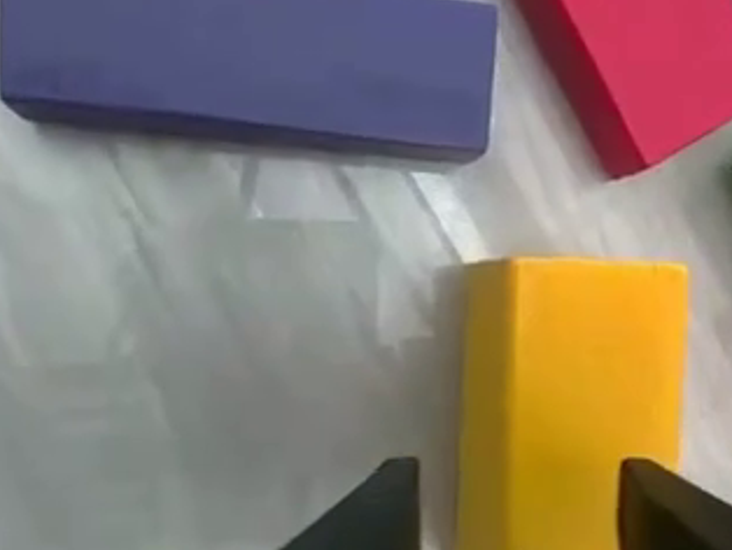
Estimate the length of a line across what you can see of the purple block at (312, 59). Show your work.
Physical size ≈ 7.4 cm
Edge pixels: (1, 28), (490, 78)
Apparent size = √((490 − 1)² + (78 − 28)²) = 492 px
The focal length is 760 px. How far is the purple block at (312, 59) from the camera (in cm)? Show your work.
Depth = focal length × physical size / apparent size = 760 × 7.4 / 492 = 11.4 cm
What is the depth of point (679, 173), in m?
0.147
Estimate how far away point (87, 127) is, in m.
0.124
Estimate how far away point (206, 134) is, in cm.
12.5
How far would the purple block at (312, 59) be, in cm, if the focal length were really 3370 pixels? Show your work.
Depth = focal length × physical size / apparent size = 3370 × 7.4 / 492 = 50.7 cm
